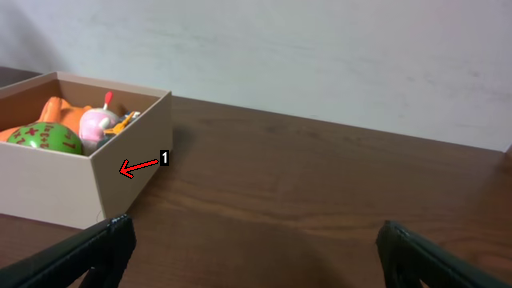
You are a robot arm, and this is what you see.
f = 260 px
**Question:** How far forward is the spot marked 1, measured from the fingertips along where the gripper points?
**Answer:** 17.4cm

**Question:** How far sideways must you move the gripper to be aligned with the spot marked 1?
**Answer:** Left by 14.8cm

